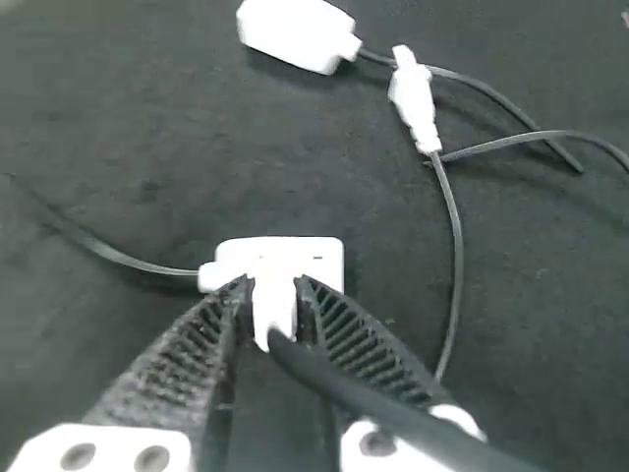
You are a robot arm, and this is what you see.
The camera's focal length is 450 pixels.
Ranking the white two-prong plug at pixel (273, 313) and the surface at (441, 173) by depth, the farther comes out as the surface at (441, 173).
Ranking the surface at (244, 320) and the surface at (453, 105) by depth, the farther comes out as the surface at (453, 105).
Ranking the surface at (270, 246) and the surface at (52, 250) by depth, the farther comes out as the surface at (52, 250).
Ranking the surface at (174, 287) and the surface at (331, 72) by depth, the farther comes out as the surface at (331, 72).
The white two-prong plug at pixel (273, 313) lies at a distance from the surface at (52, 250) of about 5.2 in.
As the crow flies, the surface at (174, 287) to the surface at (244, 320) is 3.5 in.
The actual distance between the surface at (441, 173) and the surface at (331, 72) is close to 3.0 in.
